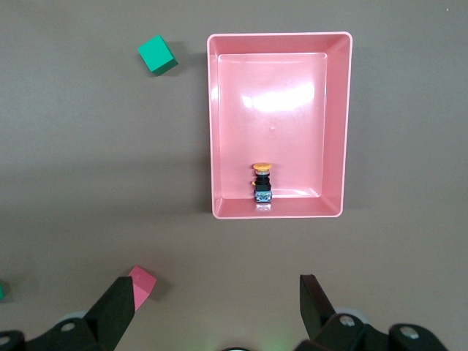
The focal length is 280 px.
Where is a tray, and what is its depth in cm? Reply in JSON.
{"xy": [212, 124], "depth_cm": 50.6}
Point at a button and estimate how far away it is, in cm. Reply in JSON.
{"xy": [261, 183], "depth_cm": 58.5}
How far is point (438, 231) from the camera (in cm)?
63.3
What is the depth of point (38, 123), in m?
0.59
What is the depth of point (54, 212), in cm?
63.2
